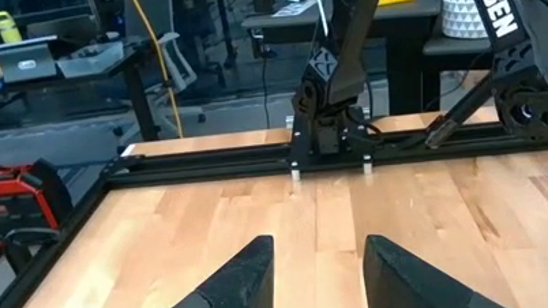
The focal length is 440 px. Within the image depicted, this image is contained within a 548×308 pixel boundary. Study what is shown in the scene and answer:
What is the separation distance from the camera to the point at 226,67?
11.538ft

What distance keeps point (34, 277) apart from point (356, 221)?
40.2cm

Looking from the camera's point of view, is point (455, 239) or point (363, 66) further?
point (363, 66)

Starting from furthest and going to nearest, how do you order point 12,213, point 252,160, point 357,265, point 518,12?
point 12,213
point 252,160
point 357,265
point 518,12

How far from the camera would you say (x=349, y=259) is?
1.619 ft

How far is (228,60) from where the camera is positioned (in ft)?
11.491

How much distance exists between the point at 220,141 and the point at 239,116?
7.806ft

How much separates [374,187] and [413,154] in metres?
0.090

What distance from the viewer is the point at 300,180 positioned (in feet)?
2.175

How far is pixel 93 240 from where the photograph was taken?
1.971 feet

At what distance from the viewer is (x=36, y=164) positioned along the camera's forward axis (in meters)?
2.014

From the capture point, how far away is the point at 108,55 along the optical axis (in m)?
1.934

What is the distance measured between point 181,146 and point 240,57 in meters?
2.800

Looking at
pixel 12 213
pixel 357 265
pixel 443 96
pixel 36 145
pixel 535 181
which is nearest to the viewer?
pixel 357 265

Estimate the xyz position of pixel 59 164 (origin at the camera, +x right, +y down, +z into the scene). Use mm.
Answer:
(-1385, 68, 2836)

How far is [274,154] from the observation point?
2.346ft

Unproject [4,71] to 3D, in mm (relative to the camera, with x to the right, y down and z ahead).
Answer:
(-1136, -347, 1867)

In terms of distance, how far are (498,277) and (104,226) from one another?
1.661 feet

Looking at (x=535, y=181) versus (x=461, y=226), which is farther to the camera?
(x=535, y=181)

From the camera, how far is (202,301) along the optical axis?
6.9cm

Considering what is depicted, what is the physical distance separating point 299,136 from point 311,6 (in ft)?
1.662

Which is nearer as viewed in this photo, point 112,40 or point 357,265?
point 357,265

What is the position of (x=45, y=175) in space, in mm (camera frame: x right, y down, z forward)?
(-1036, 97, 1990)
